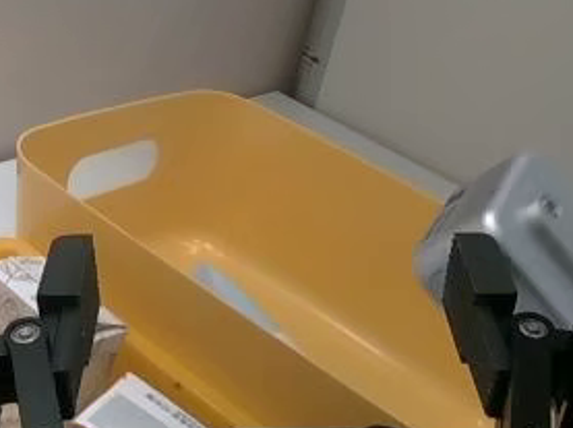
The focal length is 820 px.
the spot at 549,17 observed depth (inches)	26
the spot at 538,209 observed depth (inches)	7
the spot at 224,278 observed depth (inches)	22
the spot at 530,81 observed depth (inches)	27
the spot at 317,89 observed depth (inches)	32
